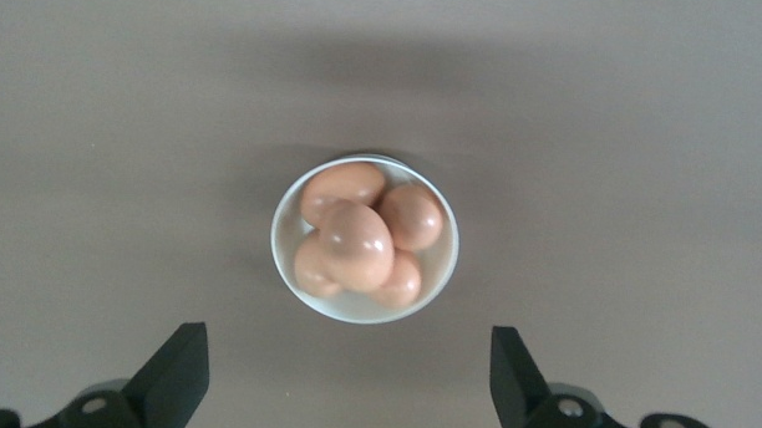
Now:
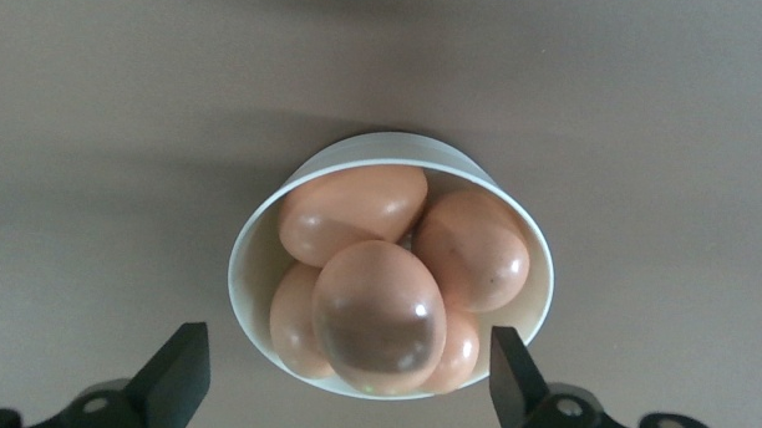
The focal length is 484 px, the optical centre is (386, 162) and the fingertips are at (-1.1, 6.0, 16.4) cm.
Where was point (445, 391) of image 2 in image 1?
[400, 311]
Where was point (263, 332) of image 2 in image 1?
[290, 276]
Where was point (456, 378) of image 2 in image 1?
[405, 298]
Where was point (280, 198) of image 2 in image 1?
[301, 190]
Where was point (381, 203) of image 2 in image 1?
[358, 188]
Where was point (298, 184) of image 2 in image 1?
[311, 175]
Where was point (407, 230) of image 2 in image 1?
[373, 204]
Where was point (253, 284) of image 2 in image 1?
[285, 245]
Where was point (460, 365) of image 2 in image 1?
[406, 288]
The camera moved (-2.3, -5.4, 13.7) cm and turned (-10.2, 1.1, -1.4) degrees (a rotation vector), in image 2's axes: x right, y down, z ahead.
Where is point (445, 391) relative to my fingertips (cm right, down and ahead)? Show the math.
Match in image 1: (400, 311)
Lens distortion: small
Without the rotation = (400, 311) rotated by (10.2, -1.1, 1.4) degrees = (388, 221)
Disparity in y = 221 - 391 = -170 px
Pixels from centre = 221 - 162 = 59 px
Depth = (focal length * move down - pixels from centre * move ahead) / disparity = (484 * (-5.4) - 59 * 13.7) / (-170) = (-2613.6 - 808.3) / (-170) = -3421.9 / (-170) = 20.1 cm
Right of the camera = (x - centre x) * depth / focal length = (445 - 386) * 20.1 / 484 = 2.5 cm
Down from the camera = (y - centre y) * depth / focal length = (391 - 162) * 20.1 / 484 = 9.5 cm
Offset = (right, down, depth) - fingertips = (2.5, 9.5, 20.1) - (-1.1, 6.0, 16.4) = (3.6, 3.5, 3.7) cm
Between the fingers? no
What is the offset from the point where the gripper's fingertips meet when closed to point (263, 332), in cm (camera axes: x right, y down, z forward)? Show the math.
Match in image 1: (290, 276)
Lens distortion: small
Without the rotation = (290, 276) rotated by (10.2, -1.1, 1.4) degrees = (281, 186)
Disparity in y = 186 - 332 = -146 px
Pixels from centre = 186 - 162 = 24 px
Depth = (focal length * move down - pixels from centre * move ahead) / disparity = (484 * (-5.4) - 24 * 13.7) / (-146) = (-2613.6 - 328.8) / (-146) = -2942.4 / (-146) = 20.2 cm
Right of the camera = (x - centre x) * depth / focal length = (263 - 386) * 20.2 / 484 = -5.1 cm
Down from the camera = (y - centre y) * depth / focal length = (332 - 162) * 20.2 / 484 = 7.1 cm
Offset = (right, down, depth) - fingertips = (-5.1, 7.1, 20.2) - (-1.1, 6.0, 16.4) = (-4.0, 1.1, 3.8) cm
Between the fingers? no
